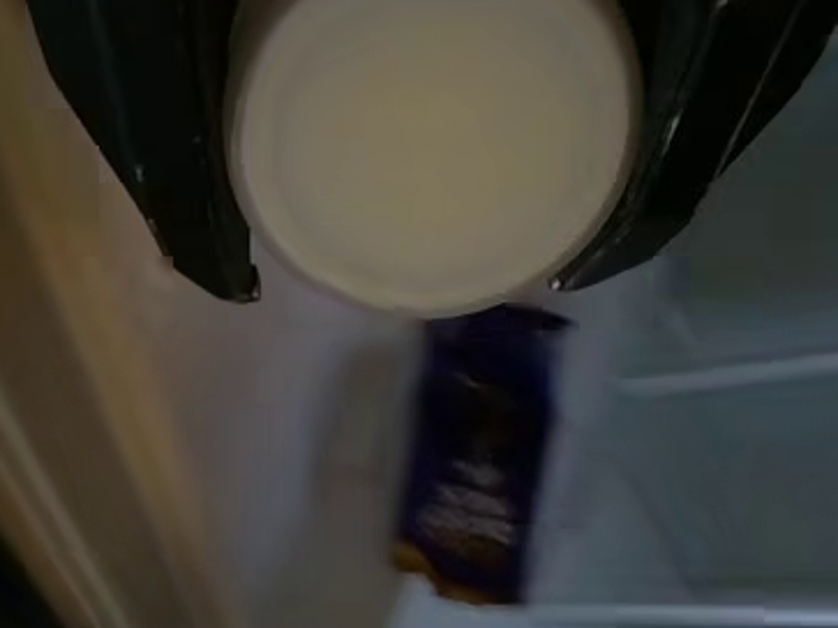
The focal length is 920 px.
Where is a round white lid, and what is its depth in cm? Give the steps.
Location: (430, 125)
Edges: (232, 128), (633, 128)
Size in the image = 633 − 232 = 401 px
Physical size ≈ 3.4 cm
Distance = focal length × physical size ÷ size in the image = 920 × 3.4 ÷ 401 = 7.8 cm
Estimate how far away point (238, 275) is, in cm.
9.6
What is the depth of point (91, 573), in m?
0.235
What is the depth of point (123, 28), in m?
0.069
